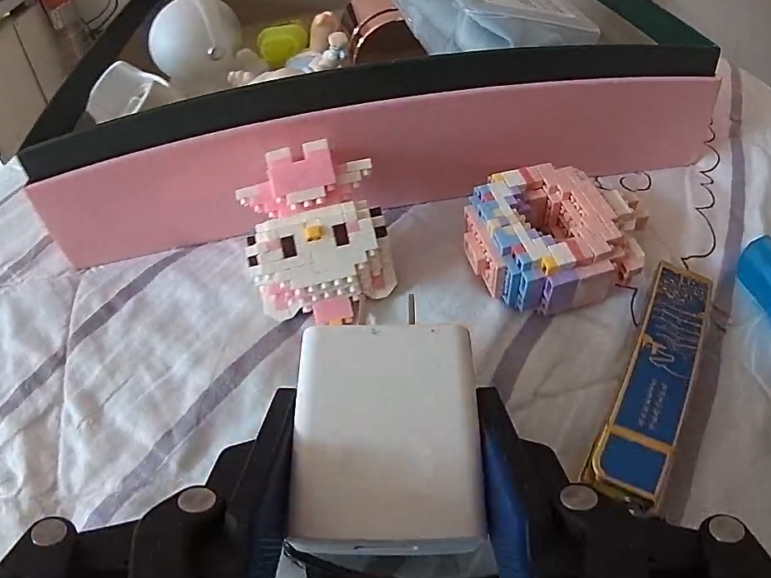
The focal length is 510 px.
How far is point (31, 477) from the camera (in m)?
0.121
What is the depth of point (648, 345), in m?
0.127
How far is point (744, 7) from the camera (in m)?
1.301
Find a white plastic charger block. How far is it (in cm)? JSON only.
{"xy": [386, 430], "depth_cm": 9.9}
